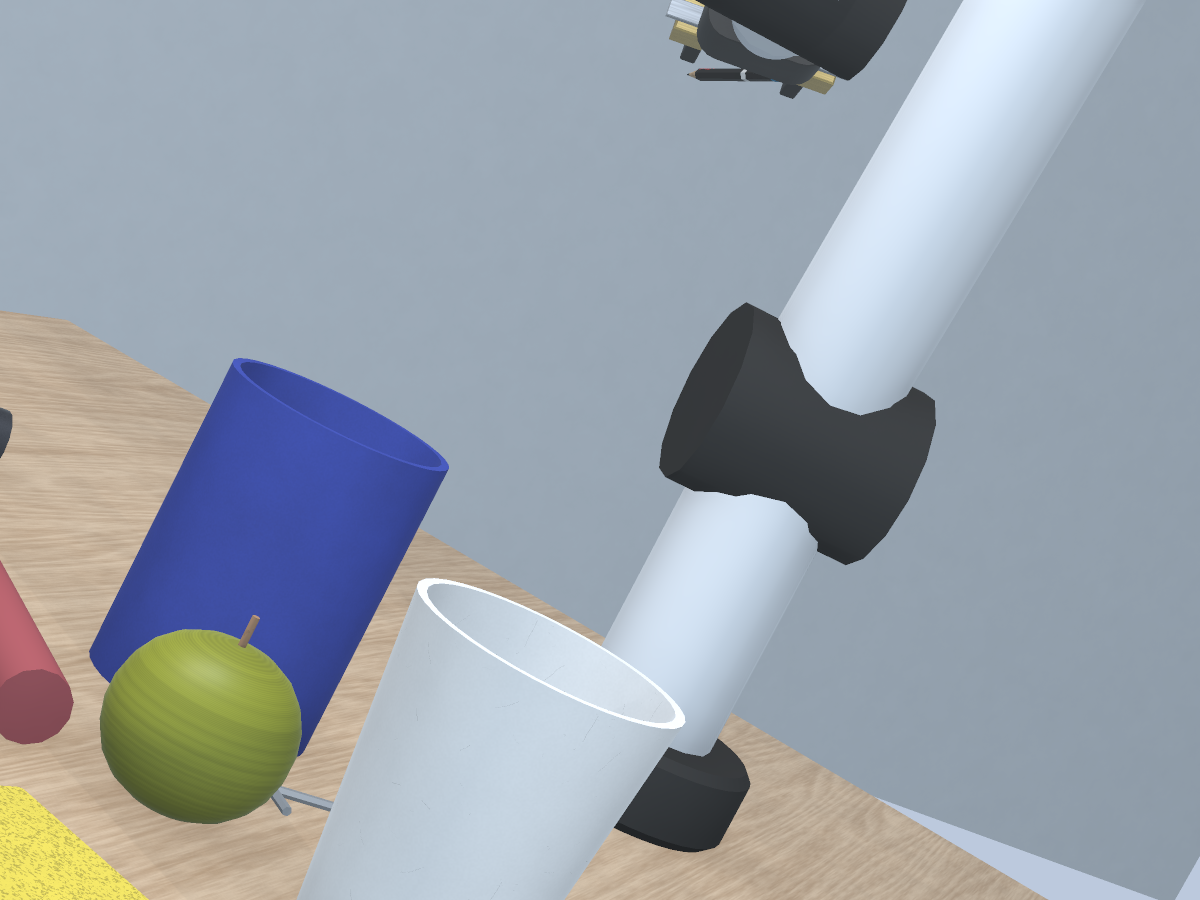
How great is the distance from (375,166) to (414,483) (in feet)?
12.514

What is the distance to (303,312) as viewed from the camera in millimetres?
4635

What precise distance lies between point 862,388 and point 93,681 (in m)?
0.323

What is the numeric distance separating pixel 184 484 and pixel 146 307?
12.256 ft

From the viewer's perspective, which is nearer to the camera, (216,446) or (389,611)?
(216,446)

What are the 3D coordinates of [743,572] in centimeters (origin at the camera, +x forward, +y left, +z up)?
(98.3, -5.7, -4.9)

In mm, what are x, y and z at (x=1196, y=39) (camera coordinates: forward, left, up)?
(5281, -1279, 880)

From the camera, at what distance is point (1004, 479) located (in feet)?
17.939

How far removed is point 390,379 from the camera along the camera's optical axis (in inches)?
187.30

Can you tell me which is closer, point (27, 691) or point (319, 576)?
point (27, 691)

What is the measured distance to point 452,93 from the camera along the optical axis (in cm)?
461.1

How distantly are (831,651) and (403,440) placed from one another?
459.6cm

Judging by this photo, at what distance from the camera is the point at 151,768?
72.4 centimetres

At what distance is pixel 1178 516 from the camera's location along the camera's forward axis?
571.8 cm

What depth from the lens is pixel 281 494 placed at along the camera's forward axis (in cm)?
82.1

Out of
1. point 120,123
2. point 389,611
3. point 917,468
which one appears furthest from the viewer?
point 120,123

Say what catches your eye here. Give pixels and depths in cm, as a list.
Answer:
- pencil (728, 75): 146.5 cm

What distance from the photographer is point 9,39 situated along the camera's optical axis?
4237 millimetres
